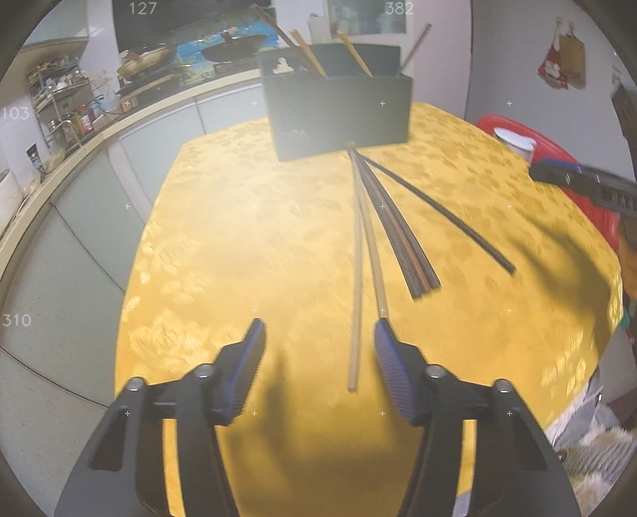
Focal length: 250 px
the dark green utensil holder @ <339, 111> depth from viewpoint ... 28.2 centimetres
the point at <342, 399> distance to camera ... 13.1 centimetres
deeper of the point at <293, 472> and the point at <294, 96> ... the point at <294, 96>
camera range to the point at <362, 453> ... 10.7 centimetres
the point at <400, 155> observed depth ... 31.7 centimetres
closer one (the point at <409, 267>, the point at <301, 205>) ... the point at <409, 267>
